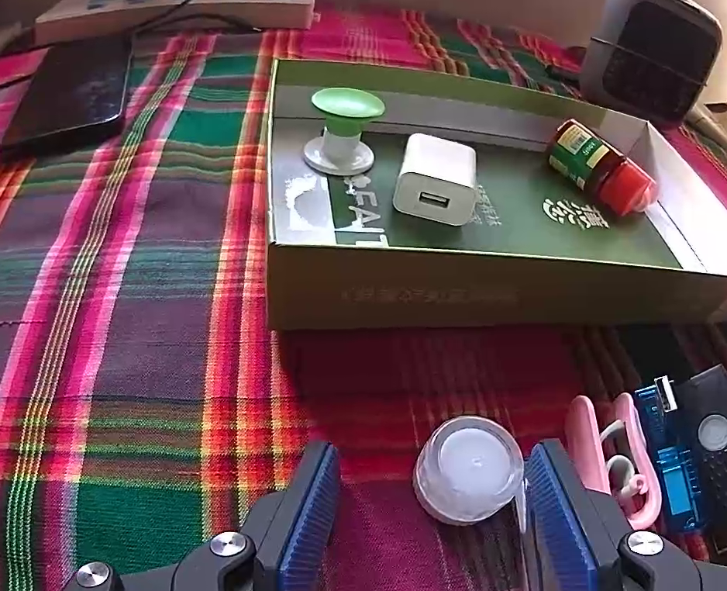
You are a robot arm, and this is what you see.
<question>farther from camera: the spot at [115, 453] or the spot at [441, 21]?
A: the spot at [441, 21]
B: the spot at [115, 453]</question>
<answer>A: the spot at [441, 21]</answer>
<question>Compute the norm of the vector from the spot at [47, 509] to the spot at [473, 260].
A: 14.5 cm
B: 21.7 cm</question>
<answer>A: 14.5 cm</answer>
<question>What's the z-distance of the spot at [412, 352] from the camera?
A: 7.9 cm
B: 31.3 cm
C: 15.7 cm</question>
<answer>C: 15.7 cm</answer>
<question>Hey, which is nearer the camera, the spot at [473, 260] or the spot at [408, 17]?
A: the spot at [408, 17]
B: the spot at [473, 260]</question>
<answer>B: the spot at [473, 260]</answer>
<question>The spot at [382, 205] or the spot at [47, 509], which one's closer?
A: the spot at [382, 205]
B: the spot at [47, 509]</question>
<answer>B: the spot at [47, 509]</answer>
